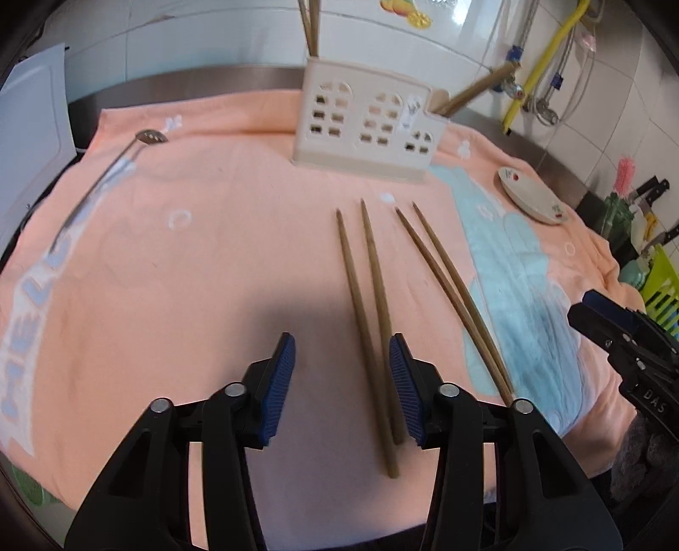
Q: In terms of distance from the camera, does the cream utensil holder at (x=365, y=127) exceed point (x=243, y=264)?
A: Yes.
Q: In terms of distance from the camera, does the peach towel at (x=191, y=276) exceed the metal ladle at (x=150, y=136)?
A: No.
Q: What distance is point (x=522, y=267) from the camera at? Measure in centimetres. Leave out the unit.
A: 28.2
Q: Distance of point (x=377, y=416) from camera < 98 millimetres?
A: No.
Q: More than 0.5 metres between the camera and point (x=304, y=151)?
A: No.
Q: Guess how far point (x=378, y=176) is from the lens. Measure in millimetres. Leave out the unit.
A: 332
